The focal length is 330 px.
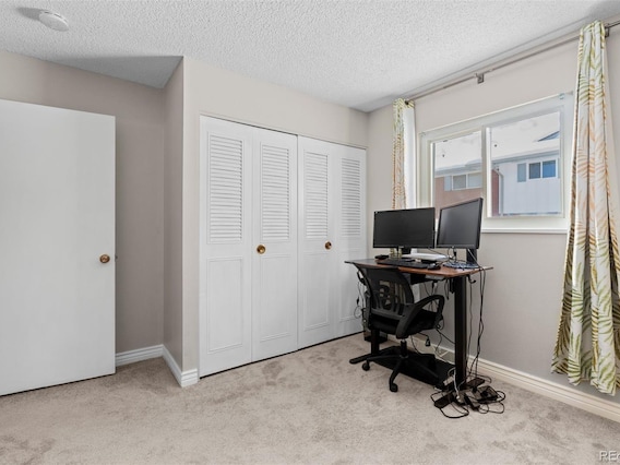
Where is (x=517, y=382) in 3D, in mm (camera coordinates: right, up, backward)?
(1535, -1106, -2365)

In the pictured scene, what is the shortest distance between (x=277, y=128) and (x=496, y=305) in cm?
234

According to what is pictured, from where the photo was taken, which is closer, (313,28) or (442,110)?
(313,28)

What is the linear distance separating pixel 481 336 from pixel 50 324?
10.8 ft

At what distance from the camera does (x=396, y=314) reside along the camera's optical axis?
238 cm

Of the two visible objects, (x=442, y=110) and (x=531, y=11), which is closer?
(x=531, y=11)

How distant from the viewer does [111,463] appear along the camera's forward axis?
1648 millimetres

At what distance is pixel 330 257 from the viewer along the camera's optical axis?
3.34m

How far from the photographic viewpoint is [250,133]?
110 inches

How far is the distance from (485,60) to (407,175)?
1074 mm

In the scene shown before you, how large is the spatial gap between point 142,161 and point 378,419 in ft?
9.11

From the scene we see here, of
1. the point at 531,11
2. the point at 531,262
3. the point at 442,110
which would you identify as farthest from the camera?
the point at 442,110

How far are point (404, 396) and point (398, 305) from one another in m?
0.61

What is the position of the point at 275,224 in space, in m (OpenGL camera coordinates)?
(-0.31, 0.07, -2.96)

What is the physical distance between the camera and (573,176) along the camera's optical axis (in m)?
2.03

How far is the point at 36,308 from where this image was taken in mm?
2409

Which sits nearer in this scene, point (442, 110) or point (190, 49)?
point (190, 49)

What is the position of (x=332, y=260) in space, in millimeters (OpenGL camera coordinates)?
(234, -285, -3357)

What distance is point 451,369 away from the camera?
2547 mm

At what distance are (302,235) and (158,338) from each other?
1627 mm

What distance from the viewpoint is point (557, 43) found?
2.15 meters

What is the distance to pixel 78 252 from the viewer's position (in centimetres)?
253

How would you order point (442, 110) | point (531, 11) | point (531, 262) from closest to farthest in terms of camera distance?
point (531, 11) → point (531, 262) → point (442, 110)
